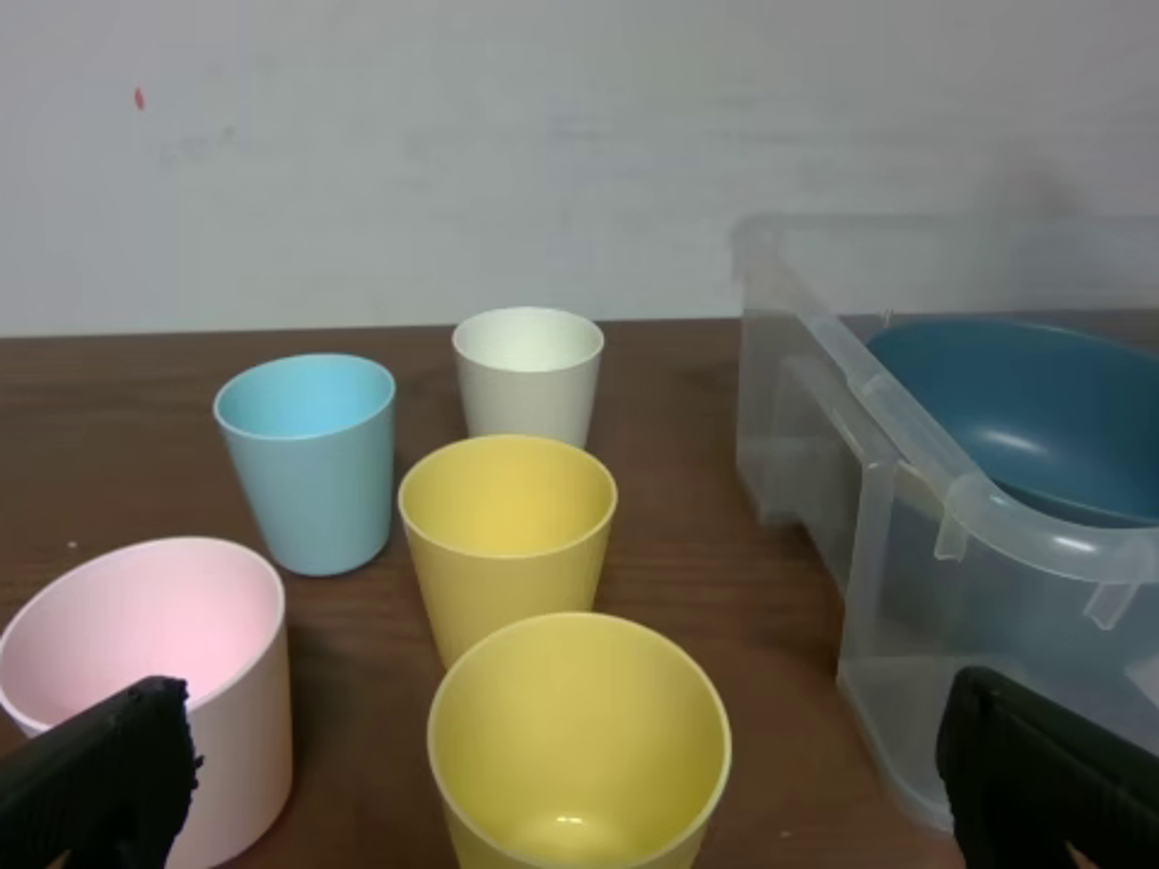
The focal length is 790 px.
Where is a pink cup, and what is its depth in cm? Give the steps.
Pixel: (167, 607)
Opposite edges: (68, 574), (290, 781)
Size in the image = √((290 - 68)² + (781 - 574)²) = 304 px
True size ≈ 9.6 cm
Depth = focal length × true size / size in the image = 790 × 9.6 / 304 = 24.9 cm
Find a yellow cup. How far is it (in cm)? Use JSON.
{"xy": [505, 498], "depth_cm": 32.1}
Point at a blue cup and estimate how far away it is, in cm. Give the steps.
Pixel: (300, 409)
Opposite edges: (305, 356), (305, 573)
Size in the image = 573 - 356 = 217 px
True size ≈ 10.1 cm
Depth = focal length × true size / size in the image = 790 × 10.1 / 217 = 36.8 cm
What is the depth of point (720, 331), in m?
0.61
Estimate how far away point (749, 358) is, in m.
0.41
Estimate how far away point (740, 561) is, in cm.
37.8
